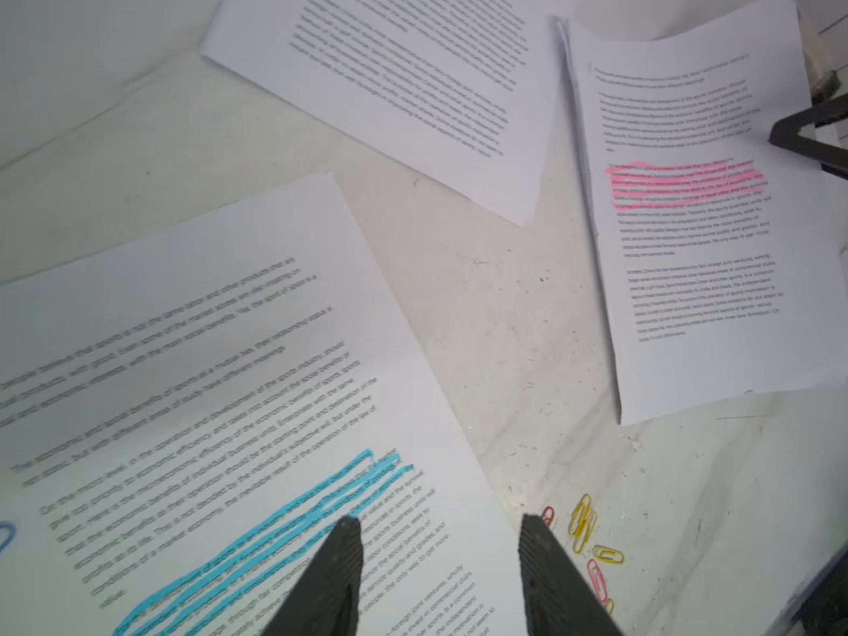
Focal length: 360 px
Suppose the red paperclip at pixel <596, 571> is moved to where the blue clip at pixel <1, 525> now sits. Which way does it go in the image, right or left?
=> Left
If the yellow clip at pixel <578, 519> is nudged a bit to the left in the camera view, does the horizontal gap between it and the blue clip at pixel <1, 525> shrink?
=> Yes
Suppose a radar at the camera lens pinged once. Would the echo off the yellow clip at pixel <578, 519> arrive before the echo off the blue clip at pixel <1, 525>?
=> No
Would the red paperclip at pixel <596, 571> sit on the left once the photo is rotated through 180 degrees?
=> Yes
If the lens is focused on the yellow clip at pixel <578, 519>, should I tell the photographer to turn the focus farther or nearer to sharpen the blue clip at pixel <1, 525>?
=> Nearer
